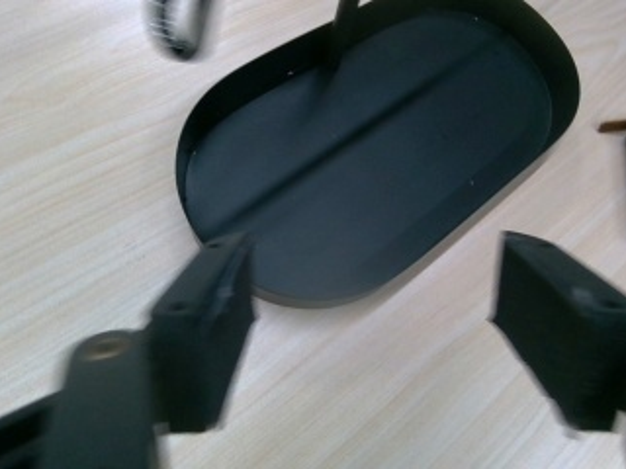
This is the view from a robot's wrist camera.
When you look at this photo, can you tell me which of the two, the spot at pixel (x=509, y=305) or the spot at pixel (x=580, y=194), is positioned farther away from the camera that took it? Answer: I think the spot at pixel (x=580, y=194).
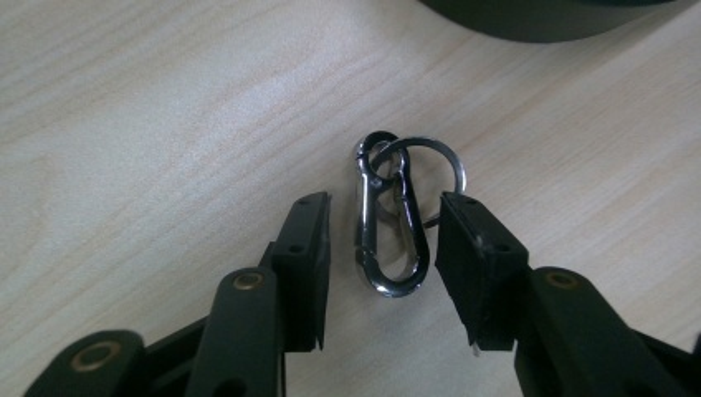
When you look at this photo, can you tell me which of the two, the spot at pixel (x=48, y=214) or the spot at pixel (x=614, y=182), is positioned farther away from the camera that took it? Answer: I think the spot at pixel (x=614, y=182).
